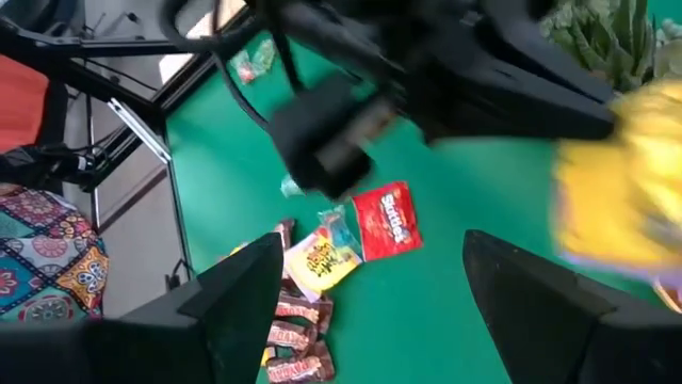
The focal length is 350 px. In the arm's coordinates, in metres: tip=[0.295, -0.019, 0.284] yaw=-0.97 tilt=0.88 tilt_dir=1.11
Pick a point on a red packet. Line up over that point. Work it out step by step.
Red packet: pixel (387, 217)
Spot straight below the gripper: (499, 304)
Offset right in the image ≈ -0.107 m
Offset up in the image ≈ 0.104 m
Image right, in the arm's axes = (cos(yaw), sin(yaw)) = (cos(-0.97), sin(-0.97)) = (0.565, -0.825)
Image up, in the arm's axes = (-sin(yaw), cos(yaw)) = (0.825, 0.565)
Move = offset right × image right + offset up × image up = -0.107 × (0.565, -0.825) + 0.104 × (0.825, 0.565) = (0.025, 0.147) m
New position = tip + move = (0.295, -0.019) + (0.025, 0.147) = (0.320, 0.128) m
Distance to move = √(0.025² + 0.147²) = 0.149 m
Lined up before the move (within 0.02 m)? 0.149 ≥ 0.02, so no
